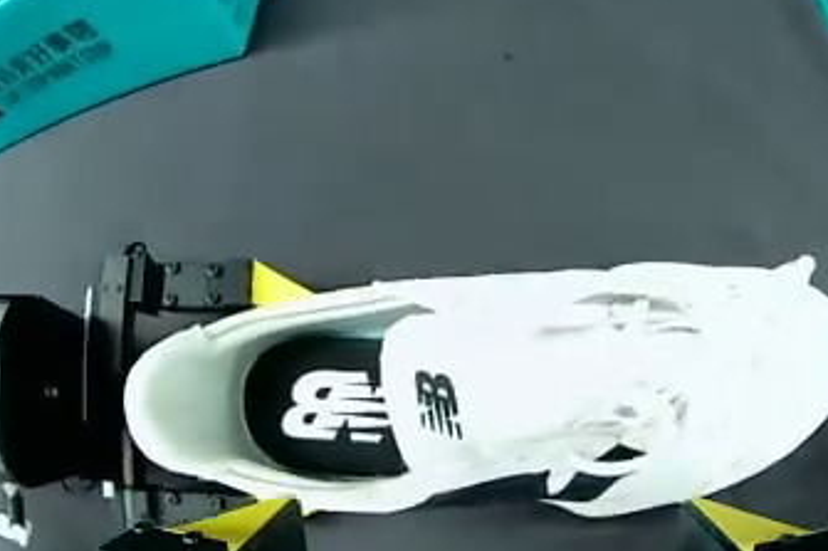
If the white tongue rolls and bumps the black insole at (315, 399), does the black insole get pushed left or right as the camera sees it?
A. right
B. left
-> B
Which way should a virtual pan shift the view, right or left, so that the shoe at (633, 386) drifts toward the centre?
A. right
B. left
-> A
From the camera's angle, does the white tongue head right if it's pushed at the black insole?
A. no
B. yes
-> A
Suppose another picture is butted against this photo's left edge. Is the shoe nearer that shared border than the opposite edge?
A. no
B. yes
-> A
